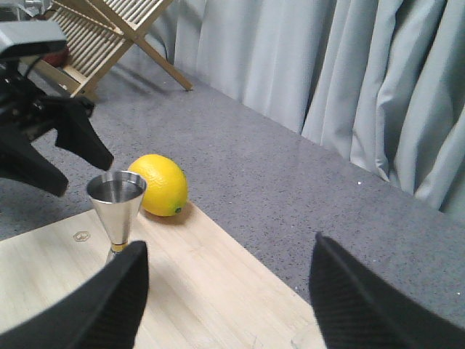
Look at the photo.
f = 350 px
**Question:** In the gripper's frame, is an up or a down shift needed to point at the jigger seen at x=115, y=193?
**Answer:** Down.

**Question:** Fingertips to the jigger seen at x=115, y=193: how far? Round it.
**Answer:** About 21 centimetres.

